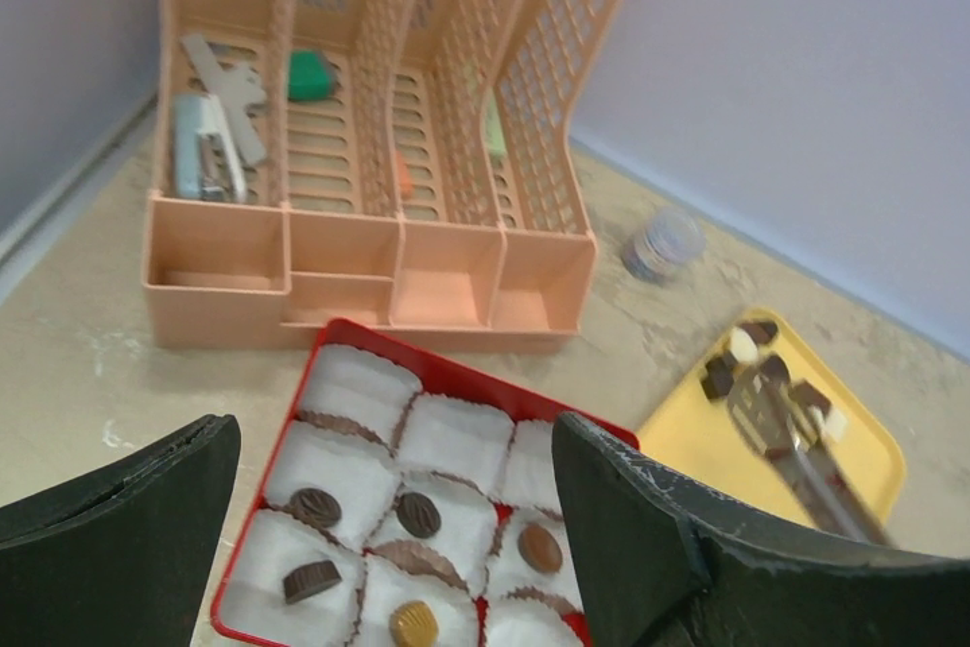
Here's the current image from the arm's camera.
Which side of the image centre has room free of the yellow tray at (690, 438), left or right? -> Left
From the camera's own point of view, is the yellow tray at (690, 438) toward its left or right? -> Right
